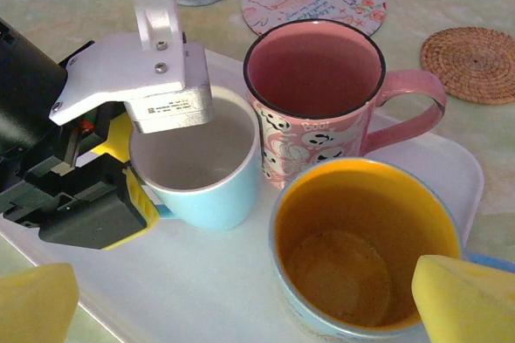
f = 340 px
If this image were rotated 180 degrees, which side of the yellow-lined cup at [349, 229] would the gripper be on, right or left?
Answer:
Right.
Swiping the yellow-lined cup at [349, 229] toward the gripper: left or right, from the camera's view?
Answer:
Left.
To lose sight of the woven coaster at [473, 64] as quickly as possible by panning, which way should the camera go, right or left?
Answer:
Left.
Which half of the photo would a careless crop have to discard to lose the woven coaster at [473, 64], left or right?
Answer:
Right.
